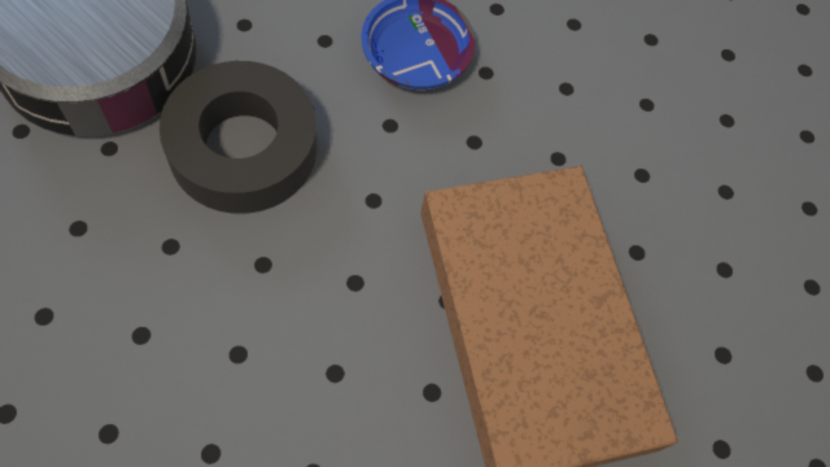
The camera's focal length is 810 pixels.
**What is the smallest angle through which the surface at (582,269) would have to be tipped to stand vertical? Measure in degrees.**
90

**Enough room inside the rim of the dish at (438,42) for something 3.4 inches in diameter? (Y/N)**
N

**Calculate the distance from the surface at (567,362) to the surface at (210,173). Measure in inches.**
6.1

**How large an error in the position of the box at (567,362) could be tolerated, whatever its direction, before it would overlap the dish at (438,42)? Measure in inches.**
2.1

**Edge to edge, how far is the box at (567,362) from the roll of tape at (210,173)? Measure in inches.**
2.0

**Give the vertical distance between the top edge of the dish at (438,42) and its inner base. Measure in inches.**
0.4

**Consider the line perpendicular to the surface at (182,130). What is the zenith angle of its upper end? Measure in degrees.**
0

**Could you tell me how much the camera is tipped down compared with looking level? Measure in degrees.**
65

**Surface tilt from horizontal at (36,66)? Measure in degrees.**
0

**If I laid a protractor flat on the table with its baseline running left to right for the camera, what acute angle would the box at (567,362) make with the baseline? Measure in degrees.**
77

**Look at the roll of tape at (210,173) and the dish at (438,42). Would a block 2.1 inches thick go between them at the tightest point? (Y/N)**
N

